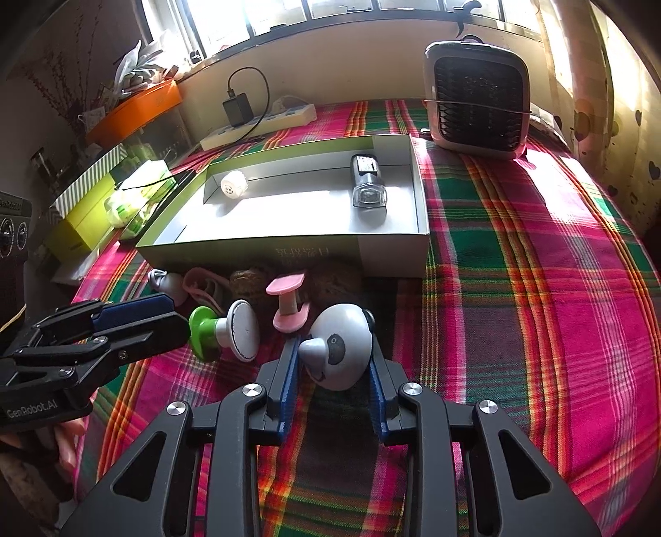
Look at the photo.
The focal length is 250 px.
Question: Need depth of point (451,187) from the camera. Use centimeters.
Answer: Approximately 20.1 cm

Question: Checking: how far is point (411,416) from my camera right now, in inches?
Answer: Approximately 2.8 in

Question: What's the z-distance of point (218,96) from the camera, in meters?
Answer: Approximately 0.475 m

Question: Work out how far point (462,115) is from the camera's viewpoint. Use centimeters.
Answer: Approximately 19.6 cm

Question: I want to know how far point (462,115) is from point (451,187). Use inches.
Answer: Approximately 3.6 in

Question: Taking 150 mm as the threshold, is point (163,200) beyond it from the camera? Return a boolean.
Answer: True

